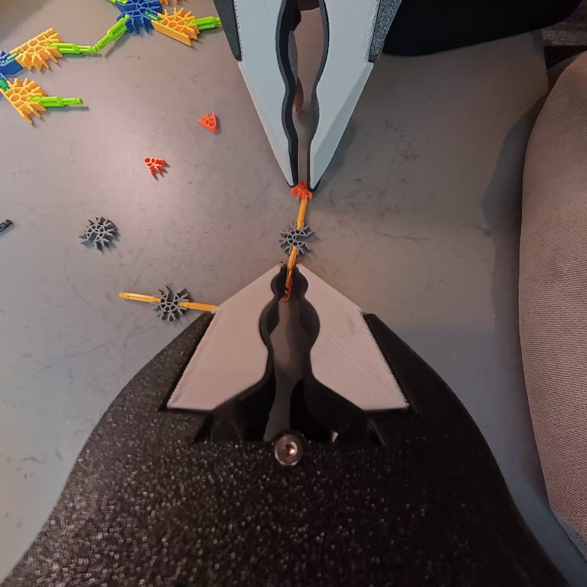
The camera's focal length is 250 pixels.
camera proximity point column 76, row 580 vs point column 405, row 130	Point column 76, row 580.
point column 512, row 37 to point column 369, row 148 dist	6.0in.
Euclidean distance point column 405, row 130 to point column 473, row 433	7.6in.
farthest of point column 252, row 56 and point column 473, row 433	Point column 252, row 56.
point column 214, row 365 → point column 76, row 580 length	1.8in.
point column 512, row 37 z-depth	7.5in.
